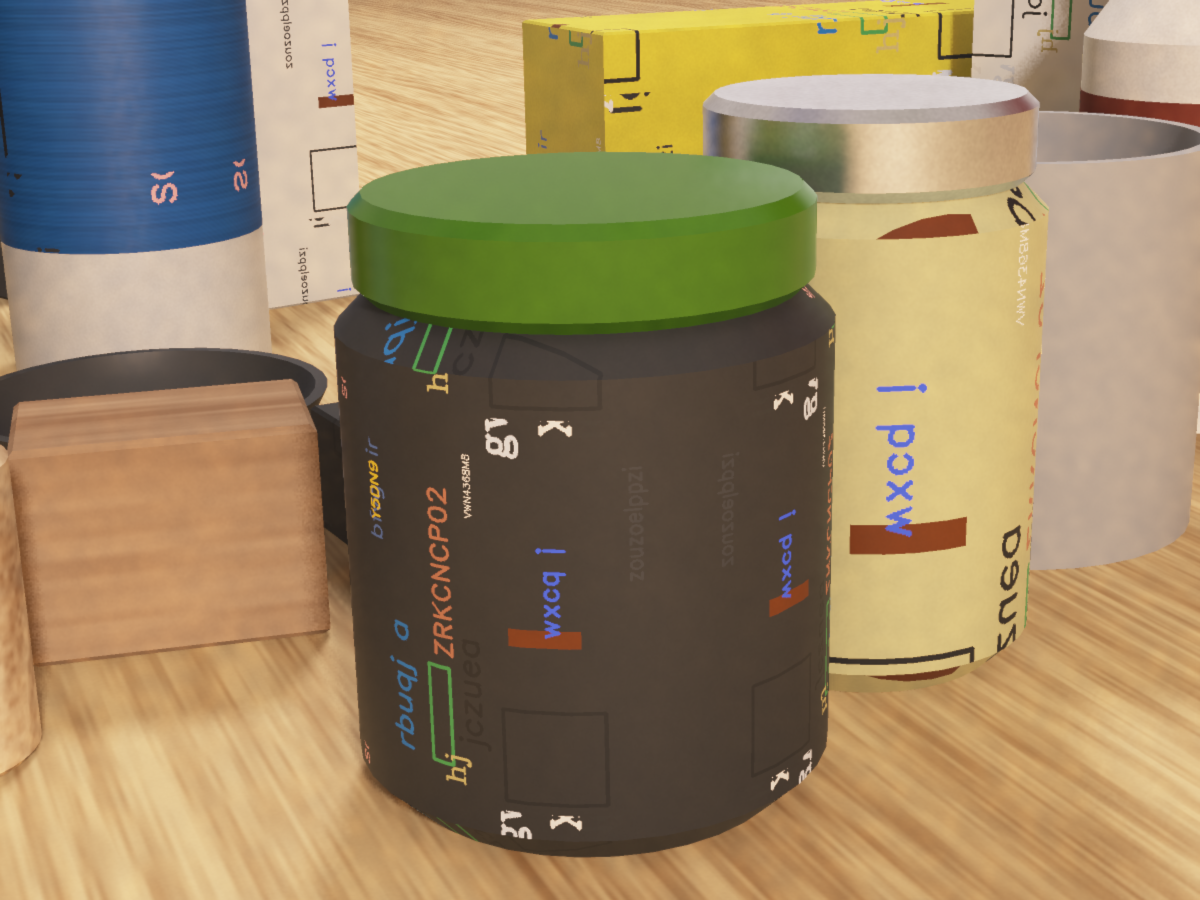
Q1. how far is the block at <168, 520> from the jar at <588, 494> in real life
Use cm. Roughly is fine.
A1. 12

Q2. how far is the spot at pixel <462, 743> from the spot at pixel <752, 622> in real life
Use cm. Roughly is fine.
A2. 5

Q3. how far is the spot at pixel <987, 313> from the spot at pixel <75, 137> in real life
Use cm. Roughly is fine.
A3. 30

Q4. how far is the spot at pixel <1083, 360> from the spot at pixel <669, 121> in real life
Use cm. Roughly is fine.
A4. 20

